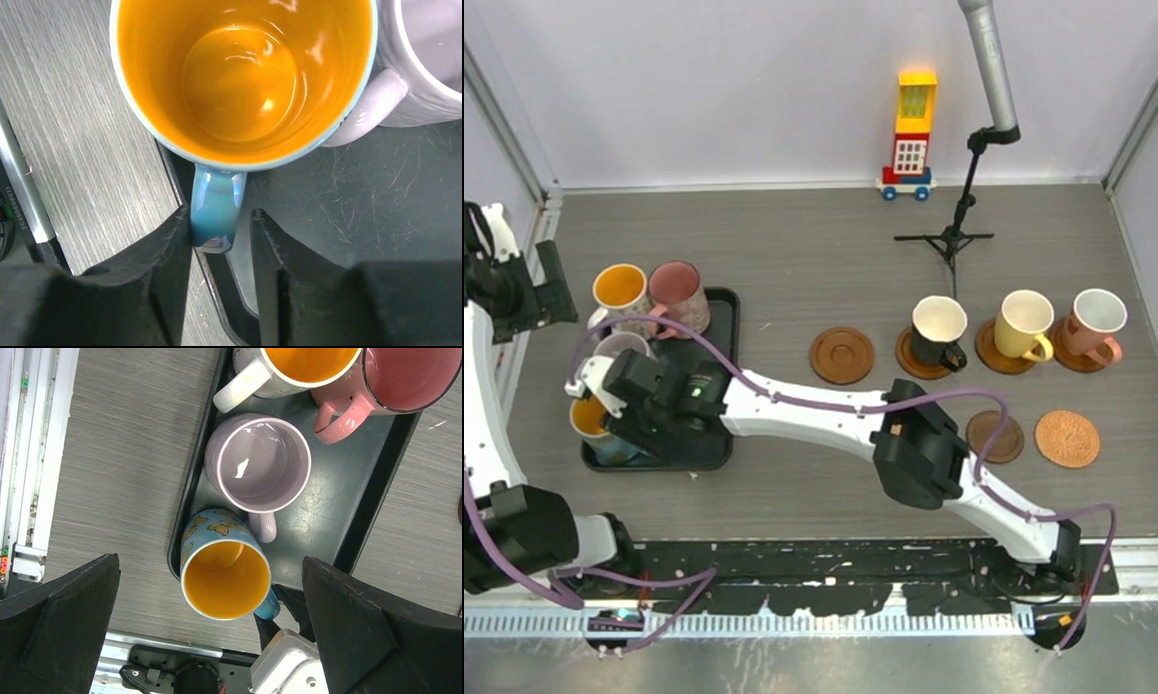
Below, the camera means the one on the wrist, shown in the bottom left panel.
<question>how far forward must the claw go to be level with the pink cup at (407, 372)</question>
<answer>That'd be 22.2 cm.</answer>
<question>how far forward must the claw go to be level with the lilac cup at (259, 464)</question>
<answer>That'd be 20.9 cm.</answer>
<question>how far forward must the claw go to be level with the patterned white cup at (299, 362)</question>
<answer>That'd be 26.9 cm.</answer>
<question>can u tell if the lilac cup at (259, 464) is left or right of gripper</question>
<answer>Right, as far as I can tell.</answer>
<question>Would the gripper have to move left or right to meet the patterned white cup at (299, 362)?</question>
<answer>It's right for the patterned white cup at (299, 362).</answer>
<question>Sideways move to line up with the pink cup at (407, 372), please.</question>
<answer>Best guess: 19.0 cm right.</answer>
